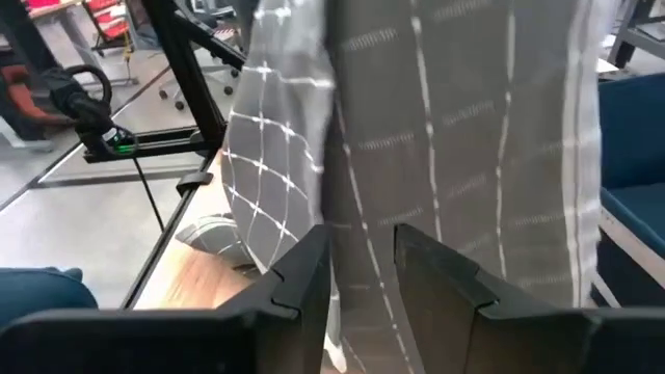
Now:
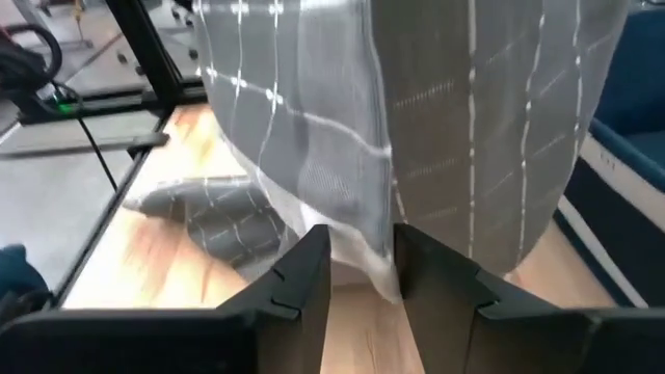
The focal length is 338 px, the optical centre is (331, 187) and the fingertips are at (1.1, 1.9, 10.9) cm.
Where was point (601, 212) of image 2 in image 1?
[617, 274]
